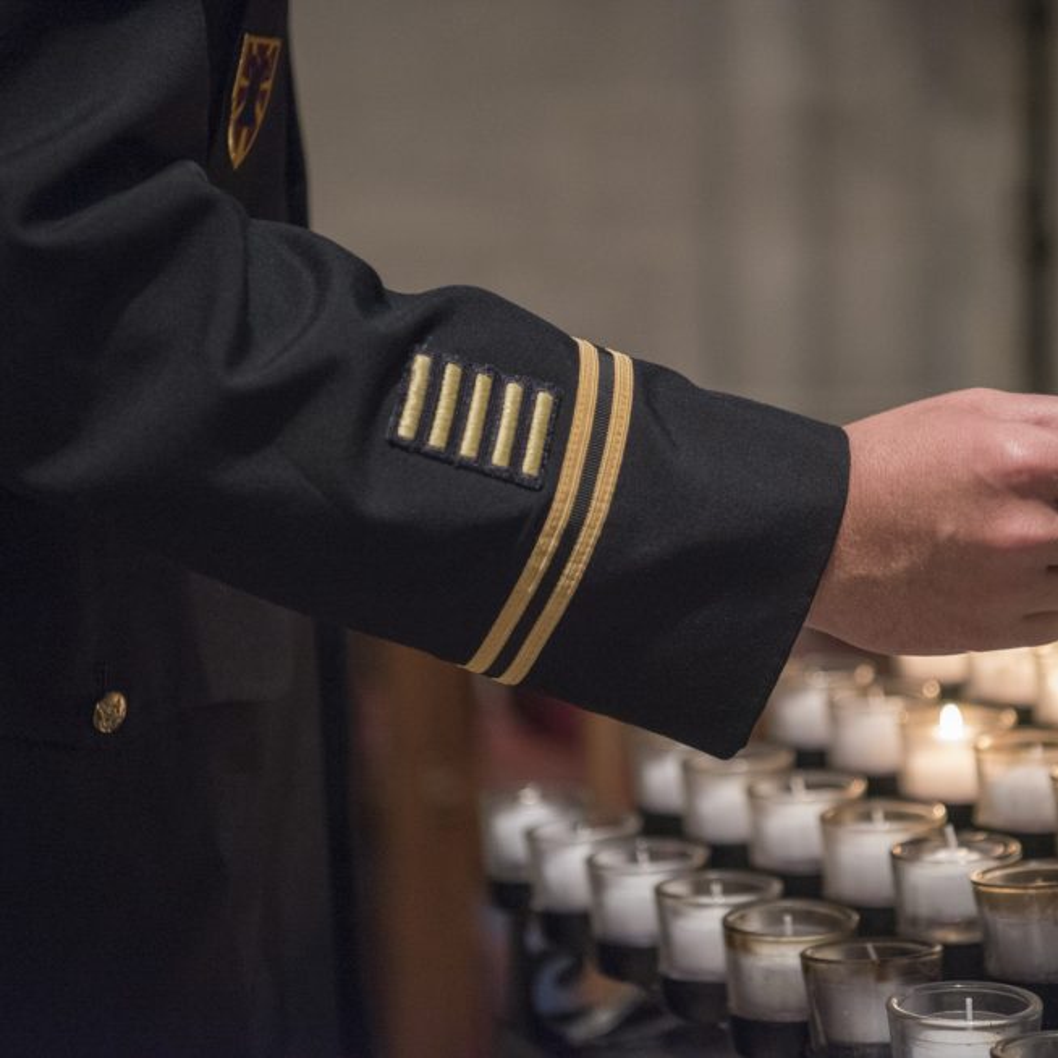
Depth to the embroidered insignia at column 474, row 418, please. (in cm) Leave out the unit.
105.2

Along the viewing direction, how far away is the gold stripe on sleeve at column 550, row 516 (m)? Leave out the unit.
1.049

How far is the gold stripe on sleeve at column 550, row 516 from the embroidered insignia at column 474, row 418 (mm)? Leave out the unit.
44

